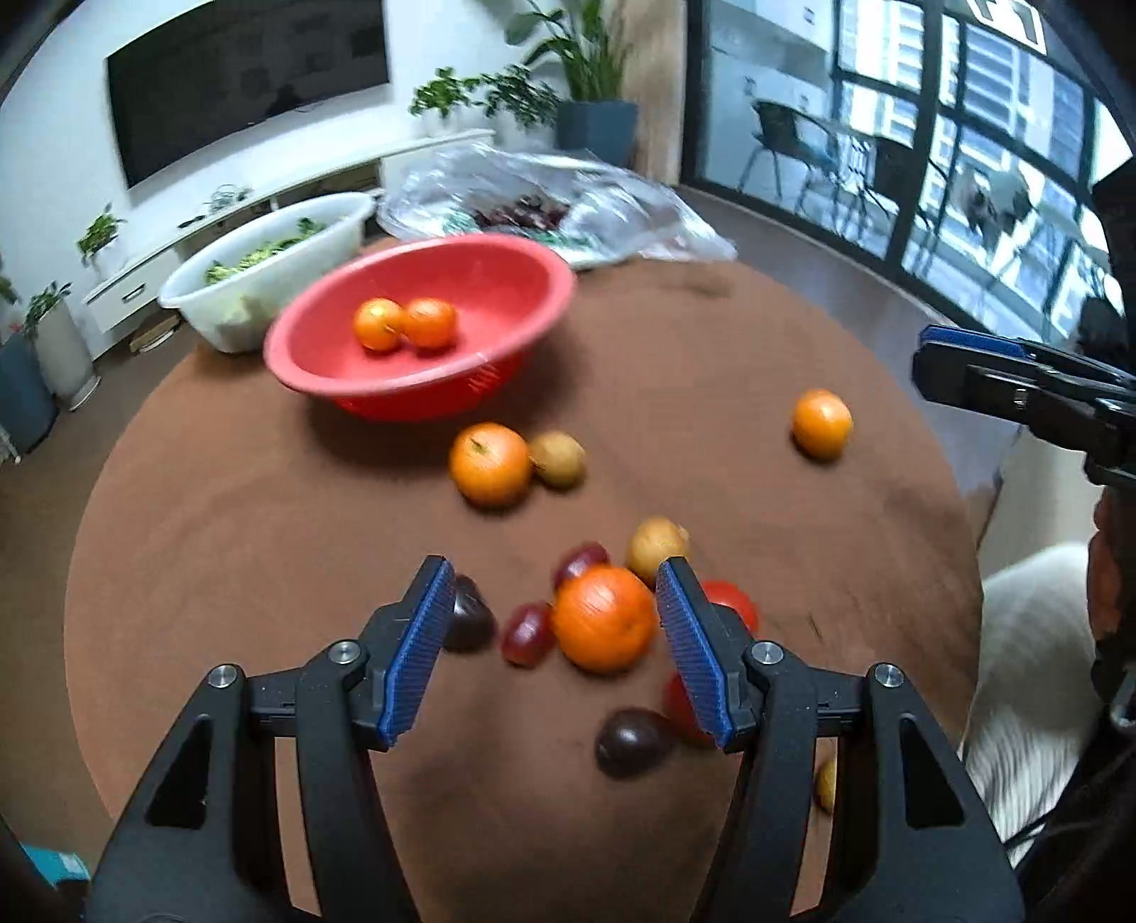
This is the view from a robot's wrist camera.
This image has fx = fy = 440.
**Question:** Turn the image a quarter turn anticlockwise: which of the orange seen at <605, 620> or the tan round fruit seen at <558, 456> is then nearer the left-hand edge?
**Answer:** the tan round fruit

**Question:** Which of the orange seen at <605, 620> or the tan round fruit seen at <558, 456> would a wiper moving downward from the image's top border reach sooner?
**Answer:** the tan round fruit

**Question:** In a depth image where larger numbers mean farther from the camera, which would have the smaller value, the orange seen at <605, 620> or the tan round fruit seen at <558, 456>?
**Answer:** the orange

